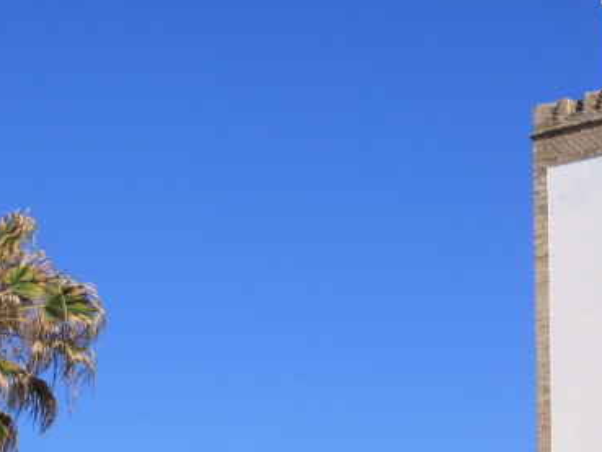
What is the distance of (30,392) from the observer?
2163 centimetres

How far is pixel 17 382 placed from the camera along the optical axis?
21418 mm

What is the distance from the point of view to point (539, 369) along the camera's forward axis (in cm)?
3085

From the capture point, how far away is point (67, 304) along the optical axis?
72.3 ft

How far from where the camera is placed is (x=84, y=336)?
2208 cm

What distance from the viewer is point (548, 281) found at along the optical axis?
3133 centimetres

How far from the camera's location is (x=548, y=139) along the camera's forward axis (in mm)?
32445

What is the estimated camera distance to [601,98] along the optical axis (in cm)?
3206

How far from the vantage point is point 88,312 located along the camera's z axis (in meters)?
22.1
